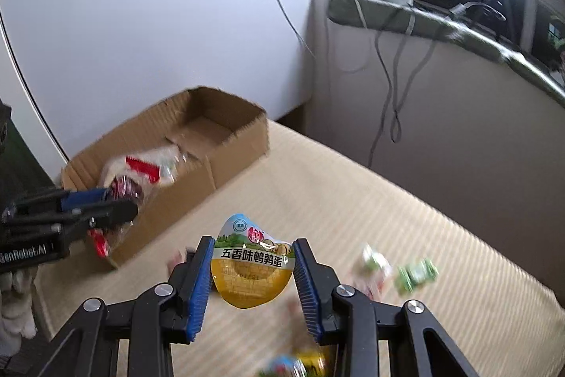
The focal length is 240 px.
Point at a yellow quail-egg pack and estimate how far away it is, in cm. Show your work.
Location: (249, 269)
Edge pixels: (214, 245), (284, 289)
Size in the image = √((284 − 214)² + (289 − 245)²) = 83 px
Real size ≈ 3.9 cm
Distance = focal length × real size ÷ size in the image = 240 × 3.9 ÷ 83 = 11.3 cm
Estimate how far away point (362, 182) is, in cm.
27.7
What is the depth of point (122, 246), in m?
0.213
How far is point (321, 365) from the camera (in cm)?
14.6
